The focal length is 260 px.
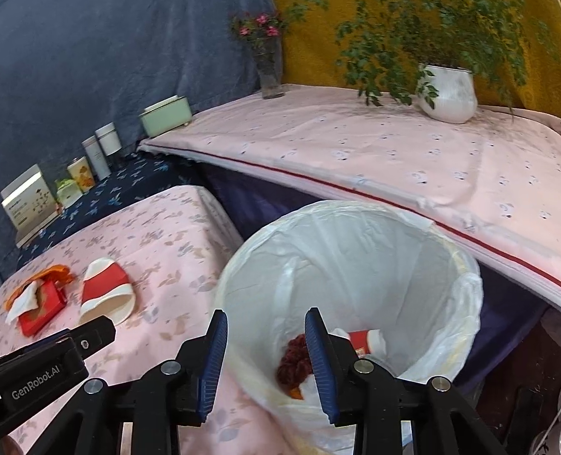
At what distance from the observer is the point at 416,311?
0.300m

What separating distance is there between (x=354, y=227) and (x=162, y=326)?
0.840 ft

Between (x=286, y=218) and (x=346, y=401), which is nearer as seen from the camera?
(x=346, y=401)

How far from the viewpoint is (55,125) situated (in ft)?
2.277

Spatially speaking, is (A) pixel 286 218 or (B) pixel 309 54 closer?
(A) pixel 286 218

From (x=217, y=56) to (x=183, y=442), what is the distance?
1.298m

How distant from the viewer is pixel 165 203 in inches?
18.50

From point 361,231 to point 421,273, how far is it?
0.094 m

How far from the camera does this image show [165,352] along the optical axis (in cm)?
21.0

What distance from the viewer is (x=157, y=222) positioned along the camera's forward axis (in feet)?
1.339

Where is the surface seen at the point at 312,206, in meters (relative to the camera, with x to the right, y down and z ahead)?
(0.040, -0.027, 0.328)

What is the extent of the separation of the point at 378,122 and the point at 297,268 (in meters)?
0.393

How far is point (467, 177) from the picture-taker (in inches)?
11.66

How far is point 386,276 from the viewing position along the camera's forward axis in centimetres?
33.9

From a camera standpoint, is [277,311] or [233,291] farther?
[277,311]

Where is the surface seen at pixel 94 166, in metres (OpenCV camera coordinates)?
(-0.741, -0.268, 0.856)

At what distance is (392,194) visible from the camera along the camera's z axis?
0.292m
